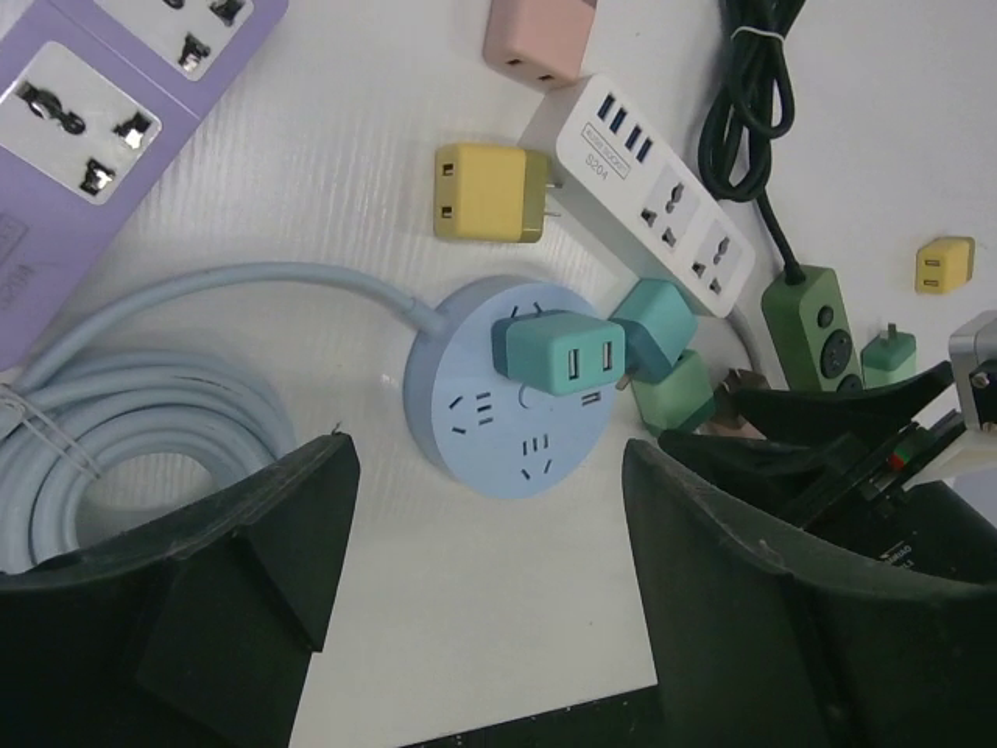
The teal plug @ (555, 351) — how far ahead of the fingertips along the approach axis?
7.8 centimetres or so.
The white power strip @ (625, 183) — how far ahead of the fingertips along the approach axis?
17.8 centimetres or so.
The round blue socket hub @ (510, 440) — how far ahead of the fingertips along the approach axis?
8.0 centimetres or so.
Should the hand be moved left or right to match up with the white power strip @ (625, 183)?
Going by the photo, right.
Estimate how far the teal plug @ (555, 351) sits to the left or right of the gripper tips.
Just about 2.3 centimetres to the right.
